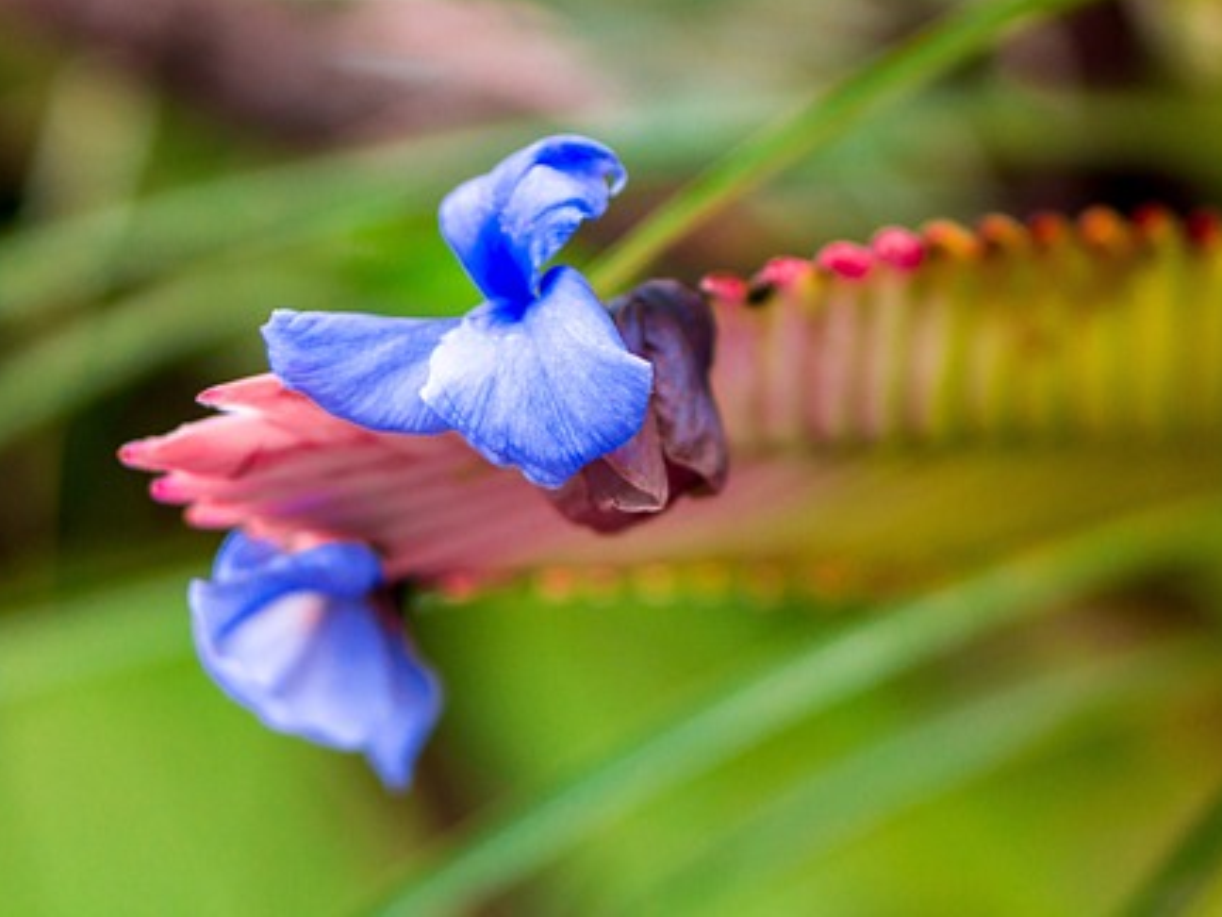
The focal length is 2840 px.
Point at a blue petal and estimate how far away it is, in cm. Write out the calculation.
Position in the image: (315, 652)
Edge pixels: (219, 567), (422, 742)
Span in the image = sqrt((422 - 219)**2 + (742 - 567)**2) = 268 px
True span ~ 2.5 cm
Depth = focal length * true span / span in the image = 2840 * 2.5 / 268 = 26.5 cm
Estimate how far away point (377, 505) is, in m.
0.271
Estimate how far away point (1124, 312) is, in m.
0.332
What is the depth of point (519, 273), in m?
0.238
